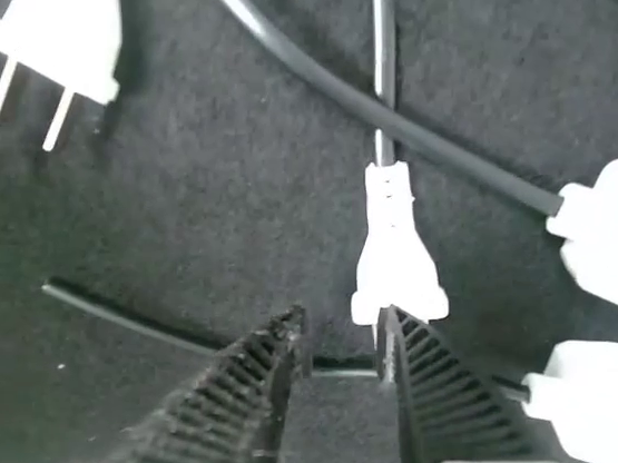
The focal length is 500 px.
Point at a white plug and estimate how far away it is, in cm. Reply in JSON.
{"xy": [396, 273], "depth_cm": 12.5}
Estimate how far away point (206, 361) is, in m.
0.142
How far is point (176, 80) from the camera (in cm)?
11.1
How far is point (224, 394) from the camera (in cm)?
9.9
